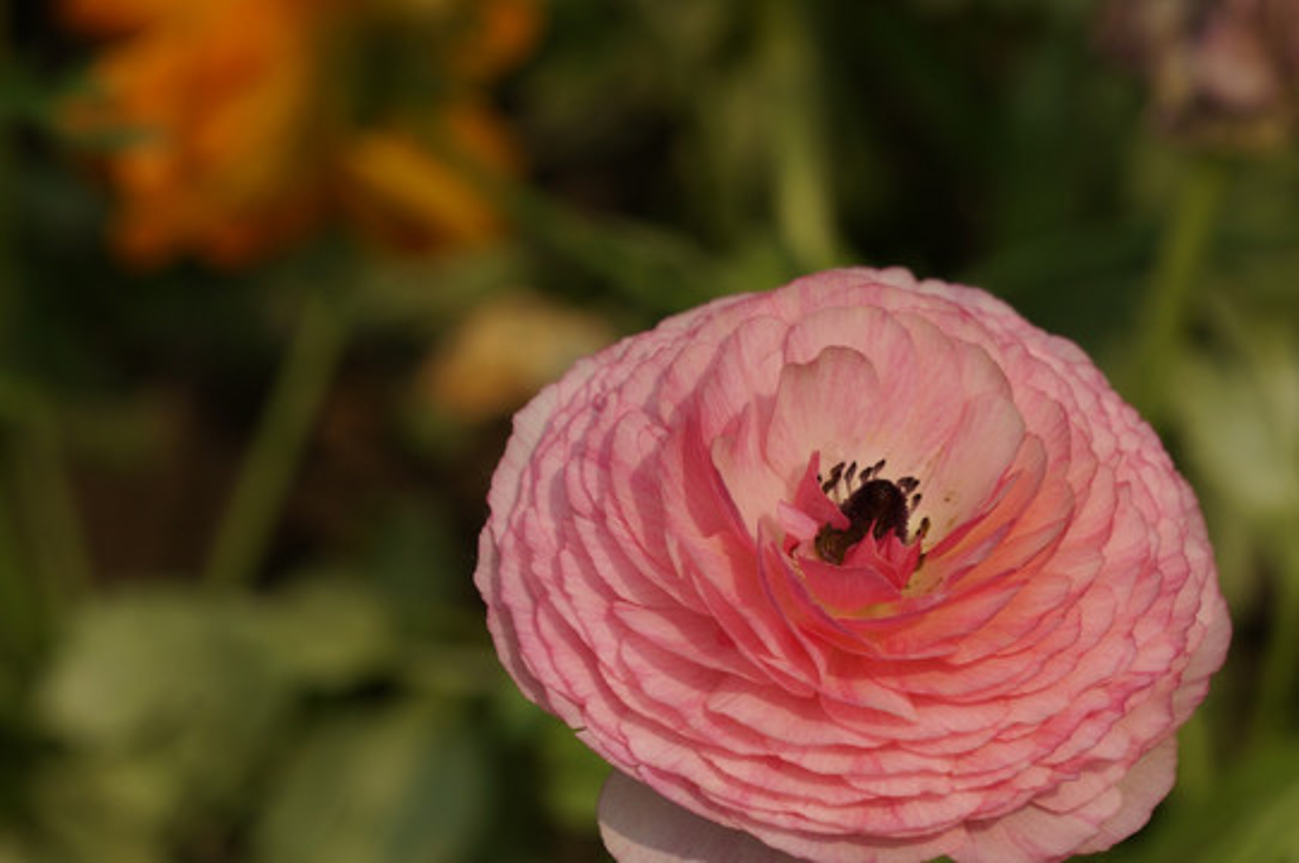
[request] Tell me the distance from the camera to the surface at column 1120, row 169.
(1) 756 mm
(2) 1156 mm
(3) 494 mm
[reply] 3
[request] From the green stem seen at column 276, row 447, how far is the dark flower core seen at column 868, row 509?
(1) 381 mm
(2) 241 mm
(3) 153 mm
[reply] 2
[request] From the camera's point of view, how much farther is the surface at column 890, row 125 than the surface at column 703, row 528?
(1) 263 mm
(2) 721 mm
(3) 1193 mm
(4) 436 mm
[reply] 1
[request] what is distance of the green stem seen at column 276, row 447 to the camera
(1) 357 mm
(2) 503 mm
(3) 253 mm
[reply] 2
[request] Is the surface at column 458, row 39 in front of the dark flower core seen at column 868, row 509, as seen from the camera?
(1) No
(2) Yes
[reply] 1
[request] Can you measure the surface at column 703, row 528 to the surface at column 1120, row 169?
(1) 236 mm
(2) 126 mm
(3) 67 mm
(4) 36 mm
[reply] 1
